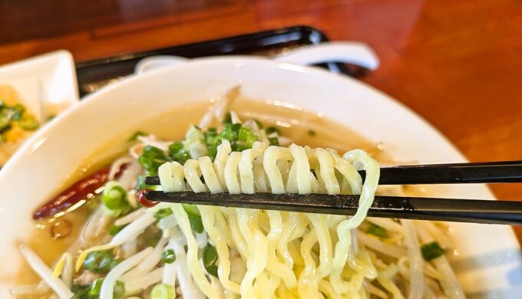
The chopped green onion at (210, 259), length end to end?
around 1.2 centimetres
